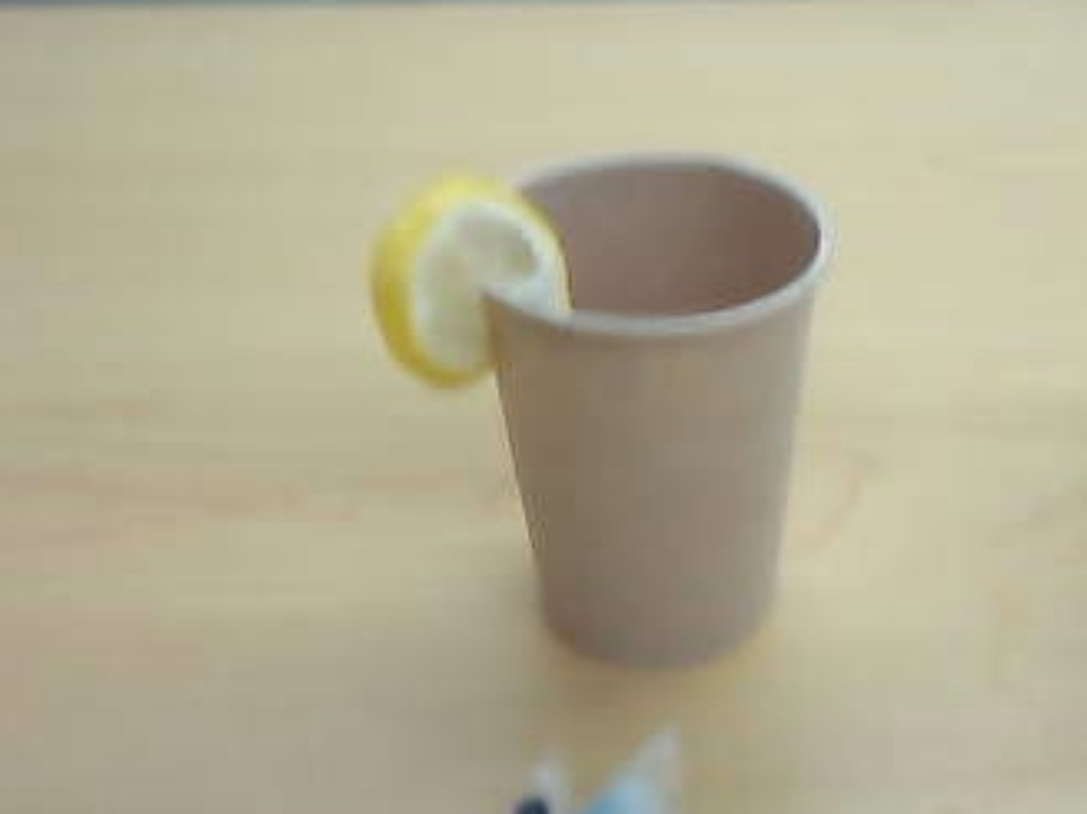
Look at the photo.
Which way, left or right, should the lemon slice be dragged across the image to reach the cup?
Right.

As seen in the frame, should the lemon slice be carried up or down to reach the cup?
Down.

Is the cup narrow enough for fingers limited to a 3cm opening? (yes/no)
No.

